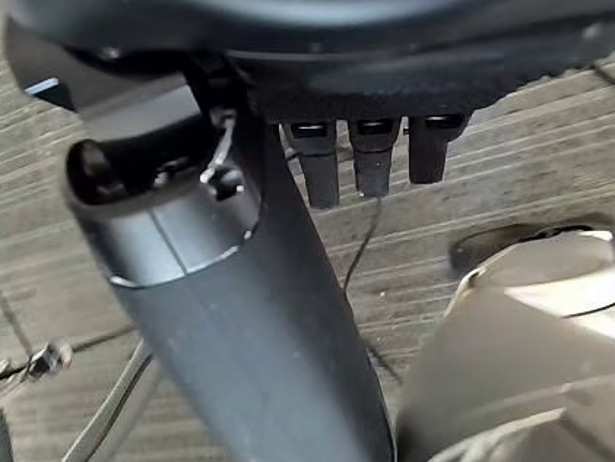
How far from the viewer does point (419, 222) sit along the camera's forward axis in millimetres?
635

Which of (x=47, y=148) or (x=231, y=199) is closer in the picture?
(x=231, y=199)

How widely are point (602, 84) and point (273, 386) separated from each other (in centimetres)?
63.3

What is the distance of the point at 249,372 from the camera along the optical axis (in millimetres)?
82

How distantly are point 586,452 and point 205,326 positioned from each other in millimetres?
80

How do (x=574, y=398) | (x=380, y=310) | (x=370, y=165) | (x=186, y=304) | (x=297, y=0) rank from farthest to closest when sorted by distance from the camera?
(x=380, y=310)
(x=370, y=165)
(x=574, y=398)
(x=186, y=304)
(x=297, y=0)

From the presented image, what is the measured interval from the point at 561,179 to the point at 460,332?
1.524 ft

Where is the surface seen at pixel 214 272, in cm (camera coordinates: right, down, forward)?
(-1.5, 0.7, 7.1)

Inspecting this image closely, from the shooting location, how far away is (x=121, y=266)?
0.231 feet

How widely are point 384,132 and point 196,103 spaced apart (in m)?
0.063

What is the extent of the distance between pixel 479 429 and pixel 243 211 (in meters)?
0.094

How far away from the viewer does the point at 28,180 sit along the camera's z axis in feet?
2.777

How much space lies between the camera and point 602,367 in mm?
118

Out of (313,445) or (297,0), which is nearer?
(297,0)

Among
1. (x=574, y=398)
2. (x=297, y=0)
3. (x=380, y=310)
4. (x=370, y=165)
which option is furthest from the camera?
(x=380, y=310)

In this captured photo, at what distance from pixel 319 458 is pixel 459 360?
9.2cm

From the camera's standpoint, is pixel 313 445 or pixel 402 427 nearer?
pixel 313 445

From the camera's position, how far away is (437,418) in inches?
5.48

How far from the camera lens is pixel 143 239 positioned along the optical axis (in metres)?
0.066

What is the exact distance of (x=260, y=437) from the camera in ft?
0.296

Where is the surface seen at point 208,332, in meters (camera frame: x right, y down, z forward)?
(-0.017, 0.018, 0.076)

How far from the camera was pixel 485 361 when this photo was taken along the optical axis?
0.159 metres

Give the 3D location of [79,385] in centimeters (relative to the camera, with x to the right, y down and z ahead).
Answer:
(-44.5, 30.3, 86.1)
